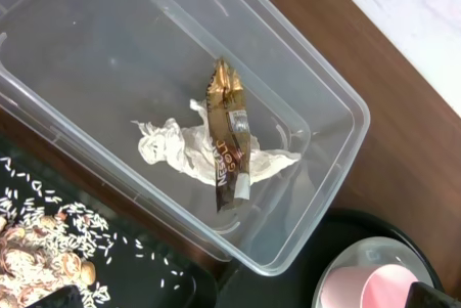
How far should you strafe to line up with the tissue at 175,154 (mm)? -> 66 mm left
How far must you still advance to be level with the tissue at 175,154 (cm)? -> 21.6 cm
